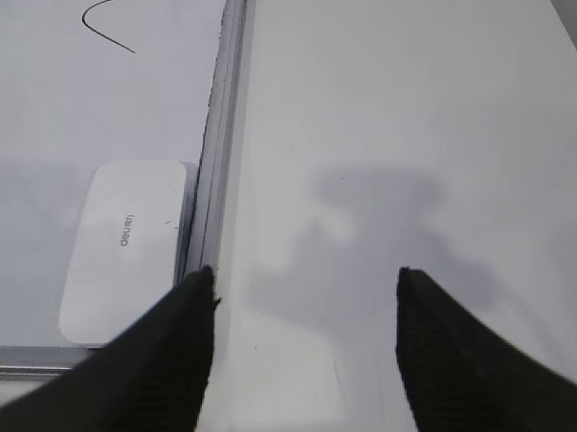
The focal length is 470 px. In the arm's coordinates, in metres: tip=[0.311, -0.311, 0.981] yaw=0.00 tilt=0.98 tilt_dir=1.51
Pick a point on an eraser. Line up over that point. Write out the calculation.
Eraser: pixel (122, 247)
Where the gripper would land: (273, 412)
Error right in the image: about -0.094 m
Error up in the image: about 0.088 m
Image right, in the arm's axes = (cos(yaw), sin(yaw)) = (cos(0.00), sin(0.00)) = (1.000, 0.000)
Image up, in the arm's axes = (-sin(yaw), cos(yaw)) = (0.000, 1.000)
Move = error right * image right + error up * image up = -0.094 * (1.000, 0.000) + 0.088 * (0.000, 1.000) = (-0.094, 0.088) m
Target = tip + move = (0.311, -0.311) + (-0.094, 0.088) = (0.217, -0.223) m
Distance to move = sqrt((-0.094)^2 + 0.088^2) = 0.129 m
Lined up before moving (within 0.02 m)? 0.129 >= 0.02, so no
